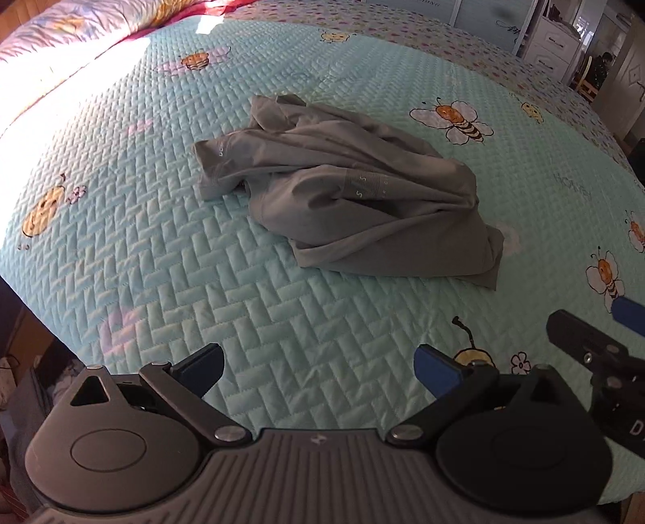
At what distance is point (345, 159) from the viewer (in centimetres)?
27.5

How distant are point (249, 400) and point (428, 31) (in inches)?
52.05

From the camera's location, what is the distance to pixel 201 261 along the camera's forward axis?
0.911 ft

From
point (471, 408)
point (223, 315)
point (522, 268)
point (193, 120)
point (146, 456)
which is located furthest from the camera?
point (193, 120)

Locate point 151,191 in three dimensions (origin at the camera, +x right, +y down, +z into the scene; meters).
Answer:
(-0.205, -0.101, 0.321)

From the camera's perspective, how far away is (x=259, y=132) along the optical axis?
0.308 meters

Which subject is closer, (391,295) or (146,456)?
(146,456)

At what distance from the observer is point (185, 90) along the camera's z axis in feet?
1.462

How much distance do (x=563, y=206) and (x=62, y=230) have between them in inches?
30.29

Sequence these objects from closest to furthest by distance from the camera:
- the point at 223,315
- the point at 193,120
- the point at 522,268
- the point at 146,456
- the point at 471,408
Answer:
1. the point at 146,456
2. the point at 471,408
3. the point at 223,315
4. the point at 522,268
5. the point at 193,120

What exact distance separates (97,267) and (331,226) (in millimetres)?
254

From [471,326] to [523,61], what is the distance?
154.2 cm

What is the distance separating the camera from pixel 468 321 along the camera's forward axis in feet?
0.864

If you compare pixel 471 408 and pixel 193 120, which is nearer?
pixel 471 408

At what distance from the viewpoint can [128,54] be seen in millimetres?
527

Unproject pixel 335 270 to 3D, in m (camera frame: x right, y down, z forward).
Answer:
(0.016, -0.003, 0.273)

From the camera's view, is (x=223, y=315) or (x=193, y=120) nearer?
(x=223, y=315)

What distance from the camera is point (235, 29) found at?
64.5 centimetres

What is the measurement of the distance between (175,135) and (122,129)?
12.6 cm

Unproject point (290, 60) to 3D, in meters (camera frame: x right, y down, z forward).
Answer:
(-0.058, -0.458, 0.528)

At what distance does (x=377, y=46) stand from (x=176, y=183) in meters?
0.672

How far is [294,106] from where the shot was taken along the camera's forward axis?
0.337 metres

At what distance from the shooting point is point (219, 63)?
509 mm
